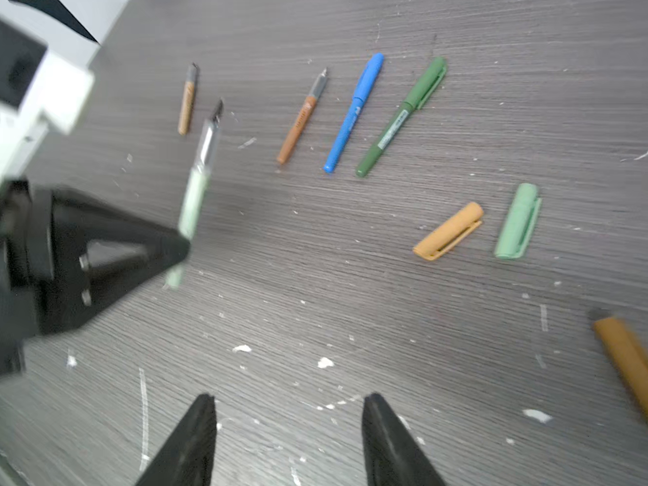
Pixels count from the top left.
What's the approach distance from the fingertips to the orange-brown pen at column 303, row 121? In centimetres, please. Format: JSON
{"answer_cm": 30.7}
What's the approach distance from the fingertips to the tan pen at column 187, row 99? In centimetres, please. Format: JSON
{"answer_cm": 41.4}
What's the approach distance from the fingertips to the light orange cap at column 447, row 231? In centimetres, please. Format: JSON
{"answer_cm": 16.2}
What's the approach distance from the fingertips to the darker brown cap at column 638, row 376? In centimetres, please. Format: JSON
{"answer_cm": 6.6}
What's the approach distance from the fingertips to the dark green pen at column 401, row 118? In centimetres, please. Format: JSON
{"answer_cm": 25.8}
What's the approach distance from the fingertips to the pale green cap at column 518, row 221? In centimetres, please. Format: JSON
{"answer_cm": 15.1}
